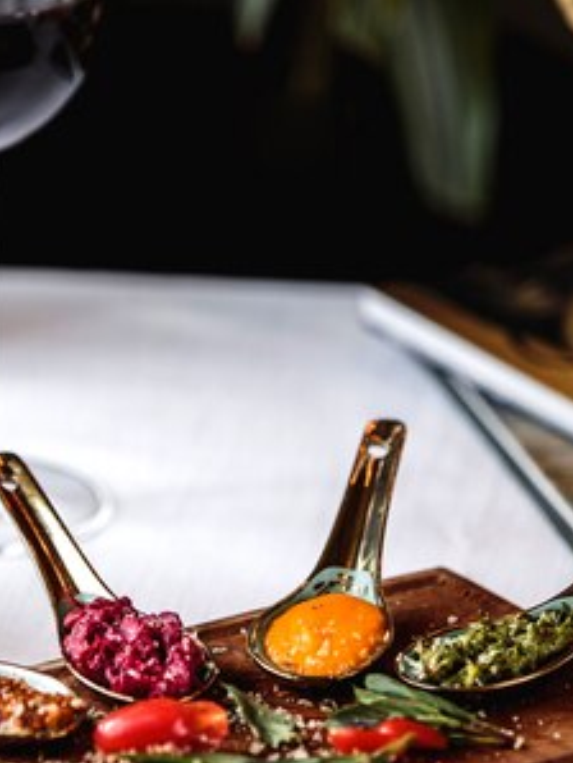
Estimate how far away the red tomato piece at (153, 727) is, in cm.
133.5
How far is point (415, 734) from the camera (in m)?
1.333
